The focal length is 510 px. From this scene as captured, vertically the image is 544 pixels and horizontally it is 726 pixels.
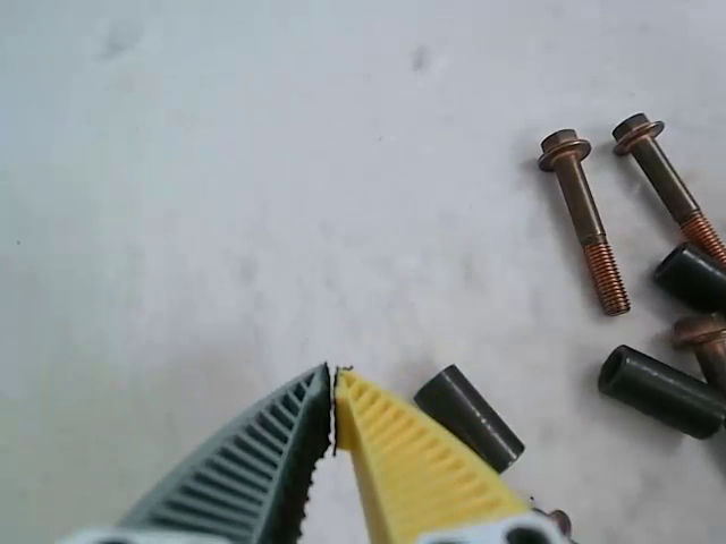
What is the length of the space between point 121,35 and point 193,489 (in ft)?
0.677

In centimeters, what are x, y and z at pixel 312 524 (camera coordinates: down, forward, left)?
(7.5, 15.4, 1.5)

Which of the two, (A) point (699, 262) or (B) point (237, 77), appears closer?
(A) point (699, 262)

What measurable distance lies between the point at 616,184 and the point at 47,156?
0.217 m

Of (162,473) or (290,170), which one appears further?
(290,170)

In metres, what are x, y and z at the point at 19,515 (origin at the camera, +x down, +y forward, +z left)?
(0.074, 0.156, 0.105)

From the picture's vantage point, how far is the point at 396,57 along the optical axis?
212 millimetres

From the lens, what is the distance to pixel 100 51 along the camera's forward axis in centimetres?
21.7

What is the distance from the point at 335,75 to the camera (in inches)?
8.26

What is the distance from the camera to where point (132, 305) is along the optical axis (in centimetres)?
17.8

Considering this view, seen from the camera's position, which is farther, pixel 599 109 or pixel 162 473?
pixel 599 109

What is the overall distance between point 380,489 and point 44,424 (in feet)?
0.422

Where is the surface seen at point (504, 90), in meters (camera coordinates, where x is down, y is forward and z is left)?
(-0.074, 0.206, -0.056)

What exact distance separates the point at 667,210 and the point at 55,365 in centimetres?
22.1

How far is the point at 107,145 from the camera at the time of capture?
200mm

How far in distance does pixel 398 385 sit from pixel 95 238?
0.121 metres

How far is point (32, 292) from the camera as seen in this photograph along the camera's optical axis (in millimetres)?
180

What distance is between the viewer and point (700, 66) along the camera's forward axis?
20.8 cm

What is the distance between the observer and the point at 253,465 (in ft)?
0.301

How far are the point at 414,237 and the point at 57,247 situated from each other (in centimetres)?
12.9

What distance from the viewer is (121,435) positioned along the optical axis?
0.535ft
